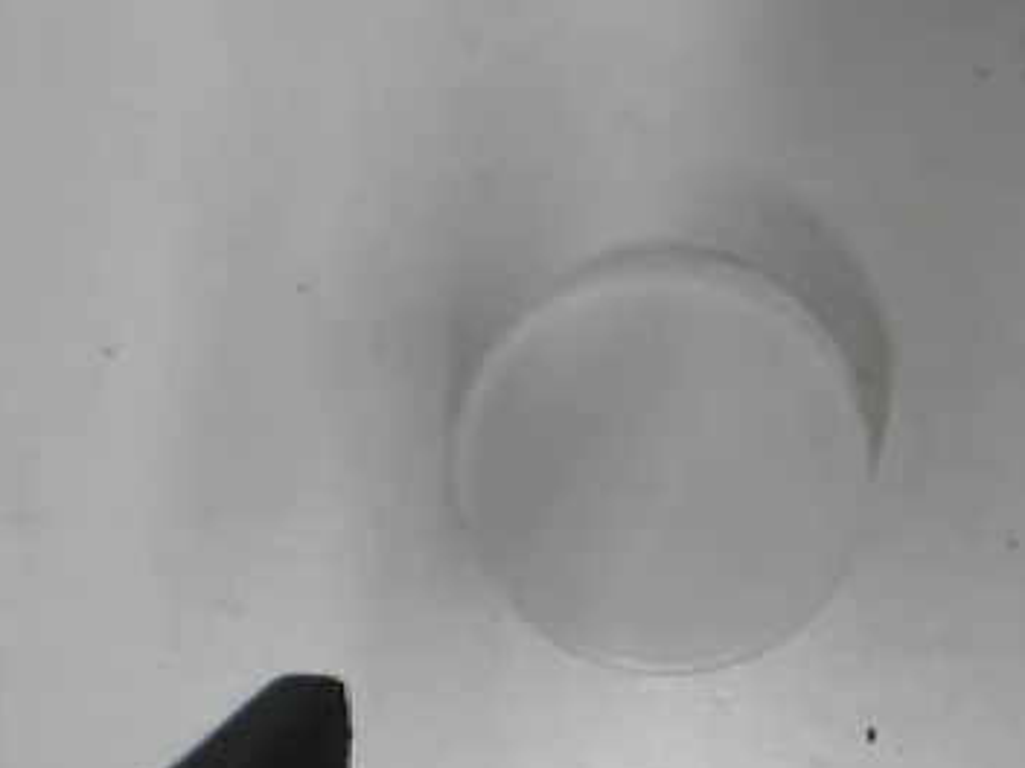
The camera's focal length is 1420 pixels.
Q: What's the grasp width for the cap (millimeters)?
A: roughly 40 mm
